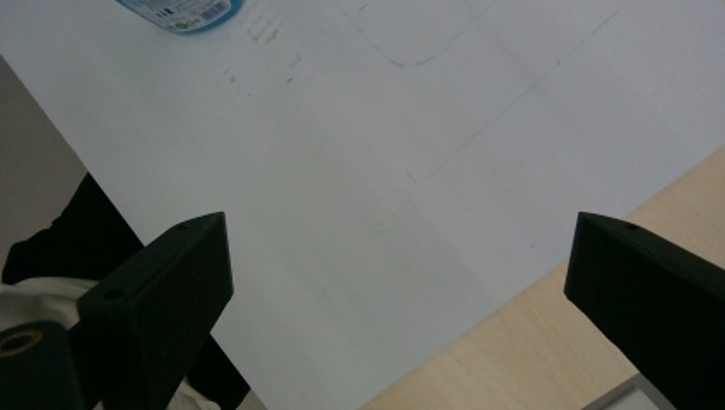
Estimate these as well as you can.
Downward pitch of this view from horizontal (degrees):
79
